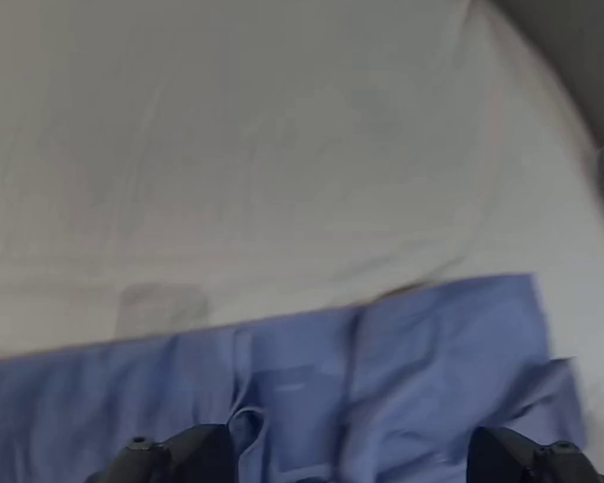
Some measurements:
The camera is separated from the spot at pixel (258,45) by 0.276 metres.
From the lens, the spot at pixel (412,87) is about 0.337 metres away.
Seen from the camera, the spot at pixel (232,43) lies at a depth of 0.265 metres.
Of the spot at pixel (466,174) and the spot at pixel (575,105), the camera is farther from the spot at pixel (575,105).
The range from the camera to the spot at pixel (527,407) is 0.214 metres.
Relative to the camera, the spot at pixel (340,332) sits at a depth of 0.199 metres.
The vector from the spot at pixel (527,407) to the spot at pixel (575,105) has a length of 0.812 metres.
